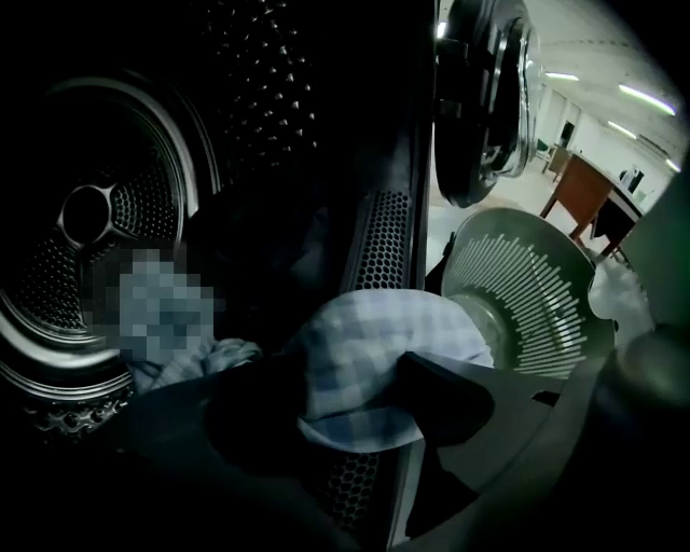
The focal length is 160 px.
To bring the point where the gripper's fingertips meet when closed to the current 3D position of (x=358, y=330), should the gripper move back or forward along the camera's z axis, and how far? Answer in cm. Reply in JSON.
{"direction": "back", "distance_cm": 2.3}

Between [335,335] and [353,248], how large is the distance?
0.074 m

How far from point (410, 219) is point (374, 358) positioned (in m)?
0.132

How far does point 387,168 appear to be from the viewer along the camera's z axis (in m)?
0.150

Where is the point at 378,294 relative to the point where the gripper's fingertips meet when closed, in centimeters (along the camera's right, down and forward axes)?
(1.1, -4.1, -0.4)

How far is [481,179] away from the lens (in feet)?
0.656

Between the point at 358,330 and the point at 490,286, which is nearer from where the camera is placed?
the point at 358,330

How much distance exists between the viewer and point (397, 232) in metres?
0.150

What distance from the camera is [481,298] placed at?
0.400 metres

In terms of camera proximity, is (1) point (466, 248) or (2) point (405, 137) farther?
(1) point (466, 248)

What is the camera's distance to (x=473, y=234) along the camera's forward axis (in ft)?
0.792

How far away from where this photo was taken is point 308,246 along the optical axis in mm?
147

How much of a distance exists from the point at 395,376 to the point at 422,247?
0.392 feet

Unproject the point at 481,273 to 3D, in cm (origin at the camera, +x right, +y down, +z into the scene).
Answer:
(33.4, -0.5, 34.9)

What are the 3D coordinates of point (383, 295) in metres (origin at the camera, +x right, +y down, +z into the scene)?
(0.022, 0.014, 0.106)

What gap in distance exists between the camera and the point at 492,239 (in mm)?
262

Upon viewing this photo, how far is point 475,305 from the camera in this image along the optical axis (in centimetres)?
39.6

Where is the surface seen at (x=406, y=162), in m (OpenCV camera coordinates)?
(0.058, -0.116, 0.142)

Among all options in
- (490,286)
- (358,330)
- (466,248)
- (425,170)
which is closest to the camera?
(358,330)

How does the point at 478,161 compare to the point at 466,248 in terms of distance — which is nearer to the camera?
the point at 478,161

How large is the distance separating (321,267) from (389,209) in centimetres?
8.7

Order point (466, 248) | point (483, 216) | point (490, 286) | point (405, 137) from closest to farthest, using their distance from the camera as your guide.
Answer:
point (405, 137) < point (483, 216) < point (466, 248) < point (490, 286)

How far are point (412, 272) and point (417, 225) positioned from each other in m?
0.050

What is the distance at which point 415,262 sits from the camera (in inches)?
5.79

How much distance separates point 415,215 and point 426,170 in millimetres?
59

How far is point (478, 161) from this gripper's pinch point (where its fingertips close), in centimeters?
27.5
